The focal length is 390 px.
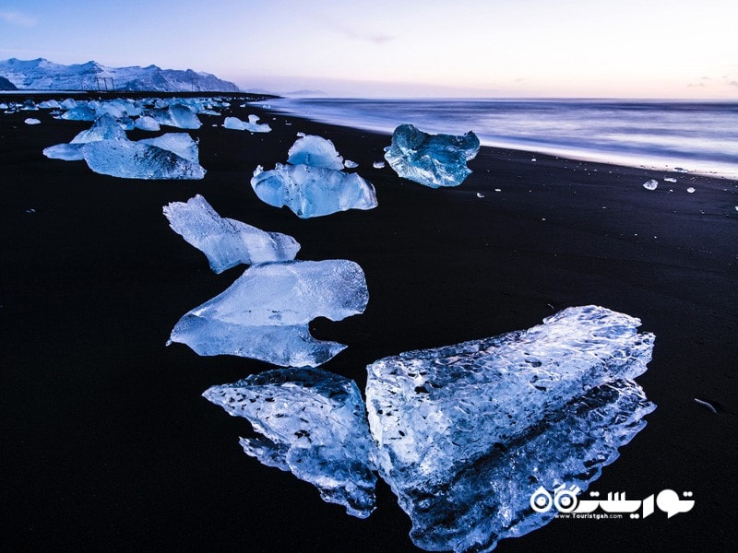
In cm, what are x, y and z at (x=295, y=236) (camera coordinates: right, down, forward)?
(-45, -25, 241)

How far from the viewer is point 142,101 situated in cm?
1702

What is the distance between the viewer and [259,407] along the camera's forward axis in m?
1.06

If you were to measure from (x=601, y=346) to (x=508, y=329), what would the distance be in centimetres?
32

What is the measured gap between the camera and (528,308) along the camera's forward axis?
1691 millimetres

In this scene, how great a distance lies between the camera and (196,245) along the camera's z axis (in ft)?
6.50

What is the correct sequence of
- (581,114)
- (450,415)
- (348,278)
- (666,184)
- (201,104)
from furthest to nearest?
(581,114) → (201,104) → (666,184) → (348,278) → (450,415)

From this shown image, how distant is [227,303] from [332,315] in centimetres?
39

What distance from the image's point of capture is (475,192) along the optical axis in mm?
3674

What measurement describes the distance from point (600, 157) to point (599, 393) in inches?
304

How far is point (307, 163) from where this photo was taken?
3789 millimetres

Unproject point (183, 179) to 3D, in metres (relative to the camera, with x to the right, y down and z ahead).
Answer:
(-1.67, -0.87, 3.49)

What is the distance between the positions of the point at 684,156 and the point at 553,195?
6.61 meters

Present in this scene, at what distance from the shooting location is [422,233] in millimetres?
2516

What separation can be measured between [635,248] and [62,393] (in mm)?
2877

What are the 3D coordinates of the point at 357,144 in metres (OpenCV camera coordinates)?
(-0.21, -2.42, 7.12)

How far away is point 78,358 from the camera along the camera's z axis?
4.14 feet

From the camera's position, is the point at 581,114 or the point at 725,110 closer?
the point at 581,114

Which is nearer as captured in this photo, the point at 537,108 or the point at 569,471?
the point at 569,471

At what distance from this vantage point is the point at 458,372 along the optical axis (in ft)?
3.75

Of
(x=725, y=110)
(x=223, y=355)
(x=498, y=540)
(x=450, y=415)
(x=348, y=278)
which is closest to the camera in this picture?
(x=498, y=540)

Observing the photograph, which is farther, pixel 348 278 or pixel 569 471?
pixel 348 278

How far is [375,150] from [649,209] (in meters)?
4.14
